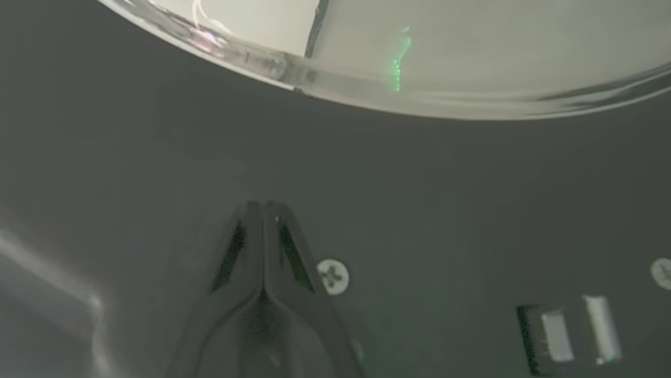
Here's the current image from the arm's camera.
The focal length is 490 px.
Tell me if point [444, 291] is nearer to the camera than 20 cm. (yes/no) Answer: yes
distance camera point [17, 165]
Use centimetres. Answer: 9.1 cm.
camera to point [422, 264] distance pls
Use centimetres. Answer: It's 10.5 cm away.
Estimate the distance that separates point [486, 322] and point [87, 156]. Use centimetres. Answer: Straight line: 8.5 cm.
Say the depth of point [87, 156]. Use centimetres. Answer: Approximately 9.5 cm.
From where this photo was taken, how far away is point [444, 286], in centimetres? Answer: Somewhere near 10.4 cm.
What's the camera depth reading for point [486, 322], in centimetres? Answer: I'd estimate 10.2 cm.
